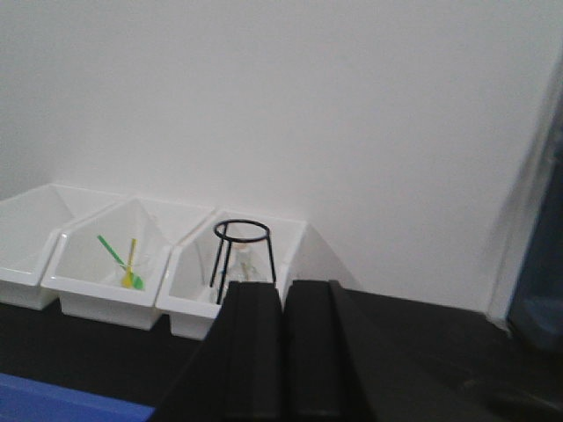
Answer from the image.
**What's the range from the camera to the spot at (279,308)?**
102 mm

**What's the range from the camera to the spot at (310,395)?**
75 mm

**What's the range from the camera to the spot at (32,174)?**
800 mm

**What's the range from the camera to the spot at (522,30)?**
594 mm

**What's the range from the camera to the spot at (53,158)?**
783 mm

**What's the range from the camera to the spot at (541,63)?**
601 mm

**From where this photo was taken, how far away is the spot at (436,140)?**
652 mm

